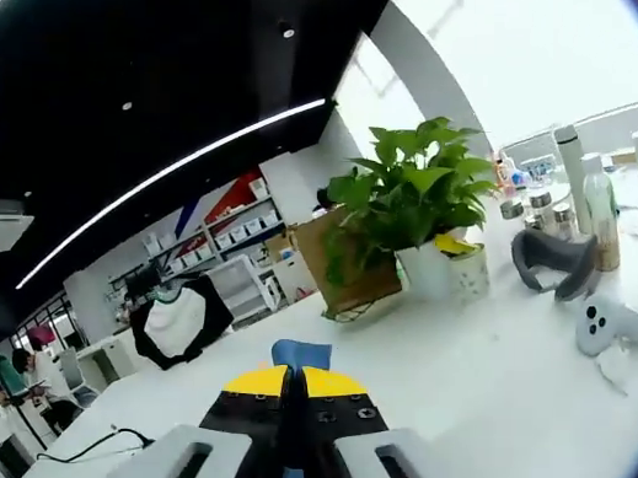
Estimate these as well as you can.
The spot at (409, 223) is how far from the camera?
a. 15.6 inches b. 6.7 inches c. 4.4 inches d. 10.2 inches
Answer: a.
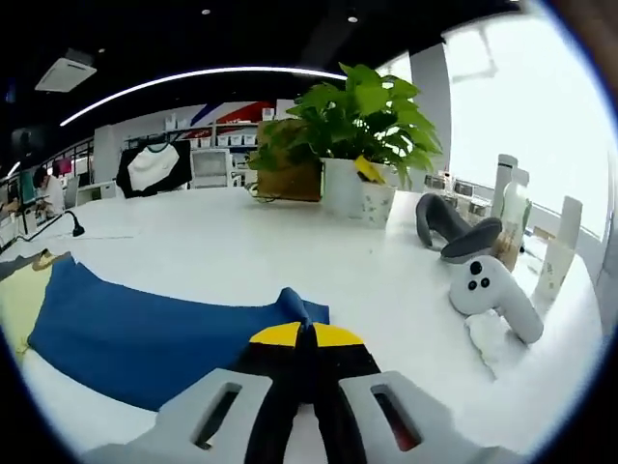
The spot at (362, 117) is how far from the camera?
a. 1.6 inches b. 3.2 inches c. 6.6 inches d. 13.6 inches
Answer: d.
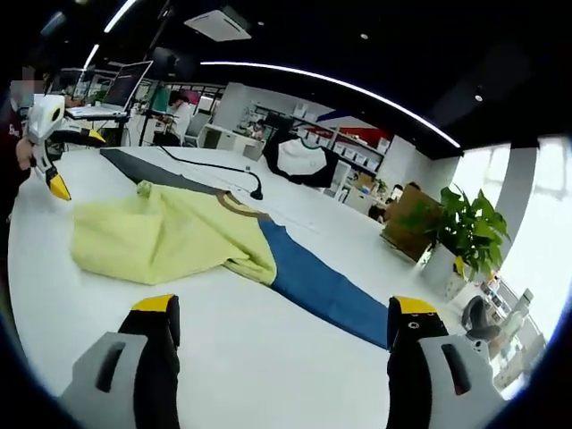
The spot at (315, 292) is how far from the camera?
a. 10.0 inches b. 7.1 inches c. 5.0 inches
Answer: a.
